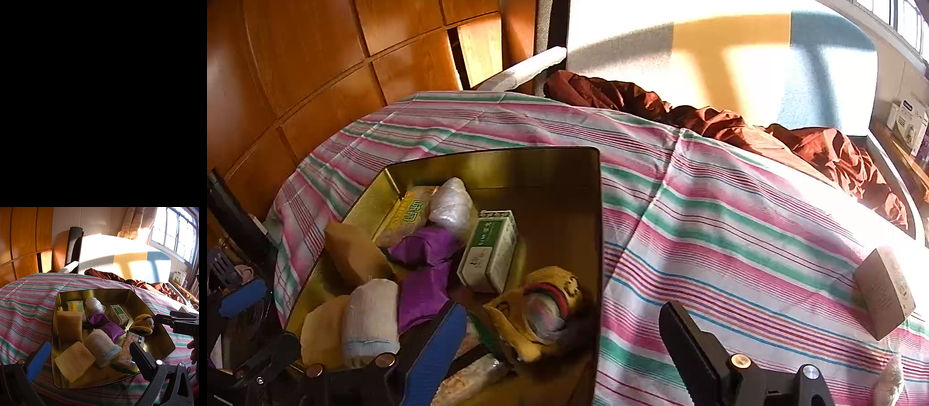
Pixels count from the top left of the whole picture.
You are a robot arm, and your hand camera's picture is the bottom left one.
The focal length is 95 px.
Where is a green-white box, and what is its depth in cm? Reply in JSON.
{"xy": [119, 315], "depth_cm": 25.9}
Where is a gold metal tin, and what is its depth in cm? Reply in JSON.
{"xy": [90, 290], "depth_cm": 32.0}
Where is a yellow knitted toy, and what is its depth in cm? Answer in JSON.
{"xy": [142, 324], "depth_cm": 22.5}
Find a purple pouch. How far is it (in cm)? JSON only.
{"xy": [106, 324], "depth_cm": 23.2}
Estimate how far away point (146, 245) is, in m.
0.721
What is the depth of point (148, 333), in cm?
21.4
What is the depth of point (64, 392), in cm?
13.3
